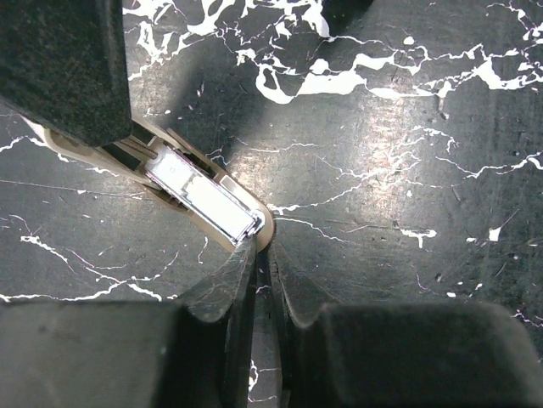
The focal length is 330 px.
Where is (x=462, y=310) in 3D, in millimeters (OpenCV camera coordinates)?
(20, 11, 34)

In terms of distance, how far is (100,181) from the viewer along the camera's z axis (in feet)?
0.54

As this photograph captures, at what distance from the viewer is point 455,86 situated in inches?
6.06

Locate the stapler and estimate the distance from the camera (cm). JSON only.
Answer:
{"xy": [204, 200], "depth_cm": 14.1}

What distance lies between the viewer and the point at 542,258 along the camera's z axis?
0.15 meters

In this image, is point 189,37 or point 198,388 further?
point 189,37

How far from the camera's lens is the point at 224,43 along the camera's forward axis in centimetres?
16.1

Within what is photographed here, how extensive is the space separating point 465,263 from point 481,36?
0.346ft

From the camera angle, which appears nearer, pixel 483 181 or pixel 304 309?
pixel 304 309

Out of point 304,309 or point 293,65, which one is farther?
point 293,65

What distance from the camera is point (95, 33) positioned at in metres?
0.07

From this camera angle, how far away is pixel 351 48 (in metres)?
0.16

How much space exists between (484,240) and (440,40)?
0.10 meters

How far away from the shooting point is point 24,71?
0.06 meters

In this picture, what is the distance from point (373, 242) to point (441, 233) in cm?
3.2

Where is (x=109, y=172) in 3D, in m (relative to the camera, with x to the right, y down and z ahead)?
(-0.078, -0.017, 0.165)

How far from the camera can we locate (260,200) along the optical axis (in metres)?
0.16

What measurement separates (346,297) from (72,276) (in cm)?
13.6
